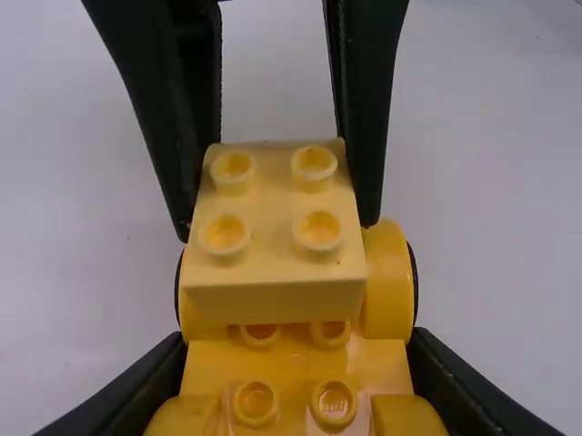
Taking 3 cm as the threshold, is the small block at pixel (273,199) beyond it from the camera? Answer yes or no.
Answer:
Yes.
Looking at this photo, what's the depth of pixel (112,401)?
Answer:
Estimated at 5.8 cm.
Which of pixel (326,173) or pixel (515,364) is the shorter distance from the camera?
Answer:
Going with pixel (326,173).
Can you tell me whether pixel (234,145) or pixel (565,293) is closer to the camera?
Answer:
Pixel (234,145) is in front.
